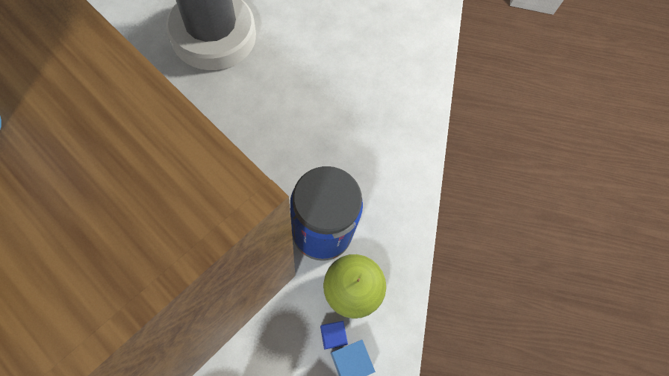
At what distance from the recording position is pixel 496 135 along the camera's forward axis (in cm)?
148.3

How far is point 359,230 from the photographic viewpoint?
59.0 centimetres

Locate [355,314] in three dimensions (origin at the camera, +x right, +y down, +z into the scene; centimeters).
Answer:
(2.3, 14.3, 50.2)

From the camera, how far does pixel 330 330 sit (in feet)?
1.690

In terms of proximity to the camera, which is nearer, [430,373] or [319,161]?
[319,161]

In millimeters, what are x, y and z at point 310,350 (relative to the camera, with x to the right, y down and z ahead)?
(-28, 194, 531)

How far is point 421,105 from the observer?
0.668m

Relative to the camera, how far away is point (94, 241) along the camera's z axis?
275mm

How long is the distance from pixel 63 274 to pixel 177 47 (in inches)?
17.96

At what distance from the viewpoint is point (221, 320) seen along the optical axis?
413 mm

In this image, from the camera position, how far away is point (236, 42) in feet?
2.119

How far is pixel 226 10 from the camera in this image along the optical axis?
61.3 centimetres

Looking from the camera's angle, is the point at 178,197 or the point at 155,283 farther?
the point at 178,197

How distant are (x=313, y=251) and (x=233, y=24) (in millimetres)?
357

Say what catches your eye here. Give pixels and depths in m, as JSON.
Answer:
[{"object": "block", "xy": [334, 335], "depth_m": 0.514}, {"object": "jar", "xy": [325, 212], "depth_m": 0.457}, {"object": "cube", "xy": [352, 360], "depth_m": 0.495}]

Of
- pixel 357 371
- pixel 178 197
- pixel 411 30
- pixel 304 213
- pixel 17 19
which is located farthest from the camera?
pixel 411 30

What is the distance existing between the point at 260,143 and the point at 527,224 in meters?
1.038

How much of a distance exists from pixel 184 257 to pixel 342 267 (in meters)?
0.258
